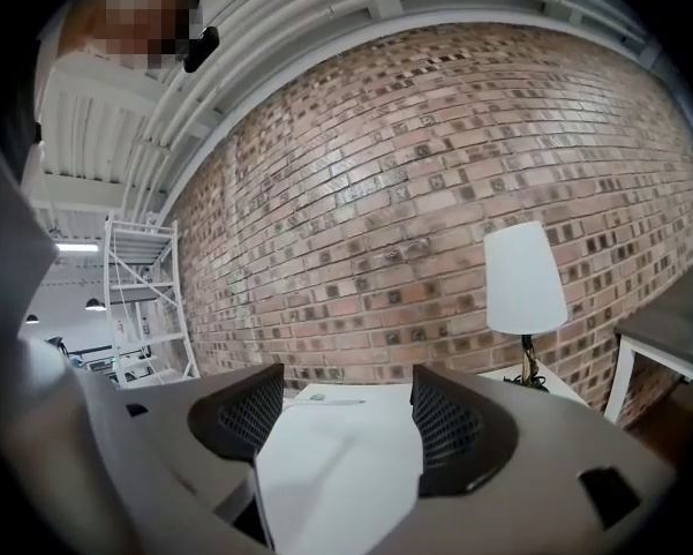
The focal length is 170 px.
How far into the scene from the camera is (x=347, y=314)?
569 mm

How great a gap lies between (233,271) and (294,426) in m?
0.758

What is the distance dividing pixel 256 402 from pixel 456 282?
513 millimetres

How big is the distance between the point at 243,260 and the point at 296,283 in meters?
0.352

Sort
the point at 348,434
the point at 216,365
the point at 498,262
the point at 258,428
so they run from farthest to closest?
the point at 216,365, the point at 348,434, the point at 498,262, the point at 258,428

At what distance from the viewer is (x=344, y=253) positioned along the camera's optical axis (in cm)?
56.8

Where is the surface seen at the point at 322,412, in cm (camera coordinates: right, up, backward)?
(-7.1, -40.0, -43.8)

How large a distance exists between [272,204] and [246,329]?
0.613m

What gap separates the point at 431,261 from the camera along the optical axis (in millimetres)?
465

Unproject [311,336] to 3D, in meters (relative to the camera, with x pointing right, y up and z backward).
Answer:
(-0.130, -0.221, -0.627)

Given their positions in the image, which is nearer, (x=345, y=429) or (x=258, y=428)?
(x=258, y=428)

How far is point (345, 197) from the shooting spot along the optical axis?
56.1cm

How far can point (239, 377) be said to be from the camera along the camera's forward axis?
0.205ft

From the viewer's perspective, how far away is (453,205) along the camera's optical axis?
433 millimetres

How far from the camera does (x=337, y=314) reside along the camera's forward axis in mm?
583

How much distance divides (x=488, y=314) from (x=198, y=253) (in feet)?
4.918

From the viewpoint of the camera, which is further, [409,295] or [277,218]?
[277,218]

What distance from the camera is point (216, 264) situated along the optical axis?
886mm

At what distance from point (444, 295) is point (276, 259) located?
62.6 cm

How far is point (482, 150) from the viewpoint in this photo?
38.2 centimetres

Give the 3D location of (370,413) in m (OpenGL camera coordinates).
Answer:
(0.066, -0.369, -0.399)

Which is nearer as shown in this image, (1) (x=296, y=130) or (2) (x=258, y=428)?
(2) (x=258, y=428)

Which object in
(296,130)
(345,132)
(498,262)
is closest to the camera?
(498,262)
